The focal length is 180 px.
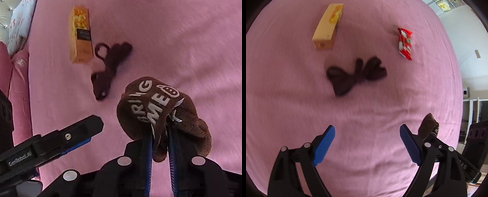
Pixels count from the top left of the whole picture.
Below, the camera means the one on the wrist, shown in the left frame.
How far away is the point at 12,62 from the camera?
74.5 centimetres

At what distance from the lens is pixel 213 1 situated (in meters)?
0.145

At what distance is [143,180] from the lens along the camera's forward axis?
69 millimetres

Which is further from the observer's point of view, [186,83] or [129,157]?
[186,83]

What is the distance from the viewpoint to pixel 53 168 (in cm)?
51.5

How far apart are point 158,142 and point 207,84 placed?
0.297 feet

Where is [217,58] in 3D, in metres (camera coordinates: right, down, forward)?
(0.092, -0.038, 0.146)

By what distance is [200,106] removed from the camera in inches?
6.35

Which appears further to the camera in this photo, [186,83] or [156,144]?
[186,83]

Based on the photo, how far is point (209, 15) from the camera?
0.492ft

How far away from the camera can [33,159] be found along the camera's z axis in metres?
0.124

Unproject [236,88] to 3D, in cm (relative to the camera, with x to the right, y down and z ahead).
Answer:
(10.3, -0.7, 13.2)

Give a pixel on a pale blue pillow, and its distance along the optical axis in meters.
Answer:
(23,15), 0.900 meters

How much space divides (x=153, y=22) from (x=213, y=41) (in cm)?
8.9

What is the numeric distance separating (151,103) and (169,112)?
0.039 feet

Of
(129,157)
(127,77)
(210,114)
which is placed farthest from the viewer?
(127,77)

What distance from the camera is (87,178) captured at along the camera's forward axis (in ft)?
0.250

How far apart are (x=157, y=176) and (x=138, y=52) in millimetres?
164
